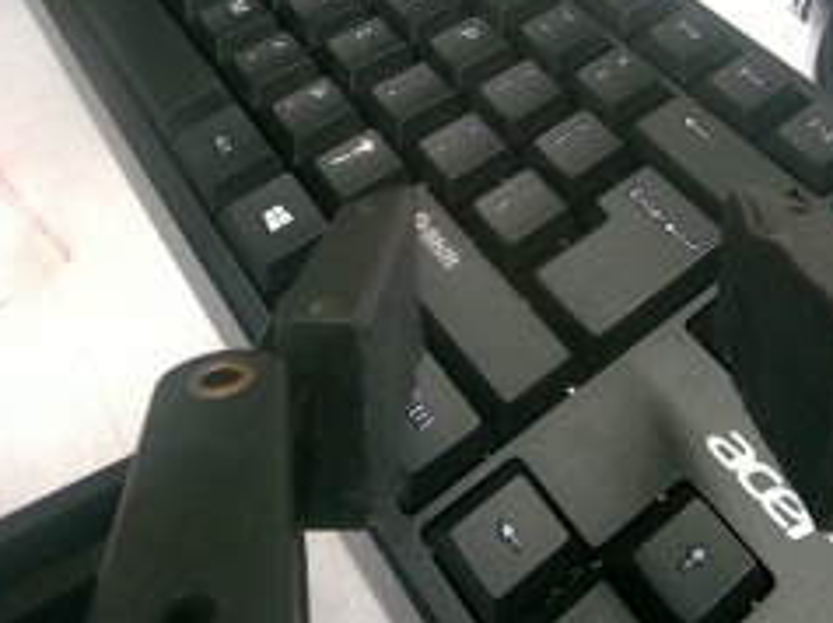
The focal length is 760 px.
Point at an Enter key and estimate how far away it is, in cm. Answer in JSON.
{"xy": [635, 267], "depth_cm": 13.7}
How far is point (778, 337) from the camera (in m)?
0.085
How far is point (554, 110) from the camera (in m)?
0.162
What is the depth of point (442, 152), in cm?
15.2
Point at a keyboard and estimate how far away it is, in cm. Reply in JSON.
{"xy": [351, 22], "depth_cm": 18.0}
